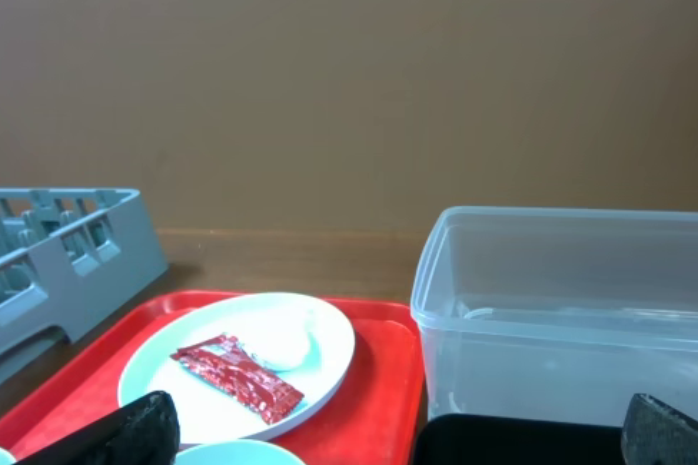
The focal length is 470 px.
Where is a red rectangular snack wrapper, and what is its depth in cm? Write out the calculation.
Position in the image: (215, 359)
Opposite edges: (226, 392), (250, 358)
Size in pixels = sqrt((250 - 226)^2 + (392 - 358)^2) = 42 px
Physical size: about 3.1 cm
Depth = focal length * physical size / size in pixels = 470 * 3.1 / 42 = 34.7 cm
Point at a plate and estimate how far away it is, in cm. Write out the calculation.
Position in the image: (215, 419)
Opposite edges: (122, 376), (349, 361)
Size in pixels = sqrt((349 - 122)^2 + (376 - 361)^2) = 227 px
Physical size: about 17.8 cm
Depth = focal length * physical size / size in pixels = 470 * 17.8 / 227 = 36.9 cm
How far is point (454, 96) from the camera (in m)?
0.554
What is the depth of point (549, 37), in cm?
51.0
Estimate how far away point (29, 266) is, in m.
0.404
